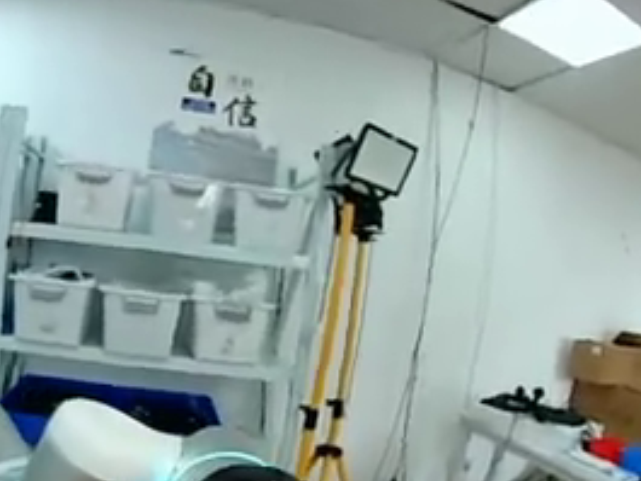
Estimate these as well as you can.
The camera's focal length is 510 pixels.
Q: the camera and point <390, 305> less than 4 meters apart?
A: yes
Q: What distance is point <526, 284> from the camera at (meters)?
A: 3.000 meters
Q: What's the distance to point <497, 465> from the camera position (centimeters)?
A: 248.5 centimeters
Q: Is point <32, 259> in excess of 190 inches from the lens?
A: no
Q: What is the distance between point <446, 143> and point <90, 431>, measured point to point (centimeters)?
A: 273.5 centimeters
